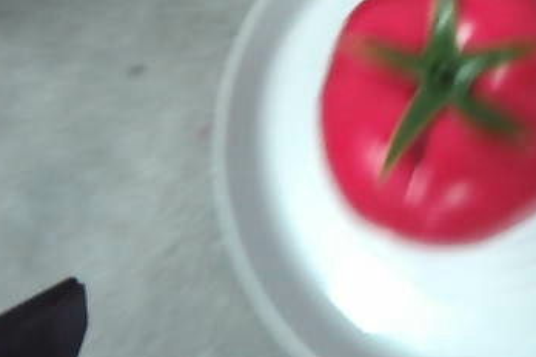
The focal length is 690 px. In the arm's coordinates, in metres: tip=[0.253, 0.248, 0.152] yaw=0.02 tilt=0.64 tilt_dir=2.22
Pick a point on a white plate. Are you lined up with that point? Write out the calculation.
White plate: pixel (470, 345)
Where the gripper would land if it went straight down: (482, 265)
Offset right in the picture ≈ -0.005 m
Offset up in the picture ≈ -0.027 m
Picture right, in the arm's axes = (cos(yaw), sin(yaw)) = (cos(0.02), sin(0.02)) = (1.000, 0.020)
Picture up, in the arm's axes = (-sin(yaw), cos(yaw)) = (-0.020, 1.000)
Move = offset right * picture right + offset up * picture up = -0.005 * (1.000, 0.020) + (-0.027) * (-0.020, 1.000) = (-0.004, -0.027) m
Target = tip + move = (0.253, 0.248) + (-0.004, -0.027) = (0.249, 0.221) m
Length of the move = sqrt((-0.004)^2 + (-0.027)^2) = 0.027 m
Lined up (within 0.02 m)? 0.027 >= 0.02, so no
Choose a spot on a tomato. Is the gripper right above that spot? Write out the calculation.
Tomato: pixel (453, 94)
Where the gripper would land if it went straight down: (482, 265)
Offset right in the picture ≈ 0.006 m (measured in the arm's xy plane; from this camera angle, the point appears left of the landing spot)
Offset up in the picture ≈ 0.046 m
Picture right, in the arm's axes = (cos(yaw), sin(yaw)) = (cos(0.02), sin(0.02)) = (1.000, 0.020)
Picture up, in the arm's axes = (-sin(yaw), cos(yaw)) = (-0.020, 1.000)
Move = offset right * picture right + offset up * picture up = 0.006 * (1.000, 0.020) + 0.046 * (-0.020, 1.000) = (0.005, 0.046) m
Target = tip + move = (0.253, 0.248) + (0.005, 0.046) = (0.258, 0.294) m
Length of the move = sqrt(0.005^2 + 0.046^2) = 0.046 m
Lined up (within 0.02 m)? 0.046 >= 0.02, so no
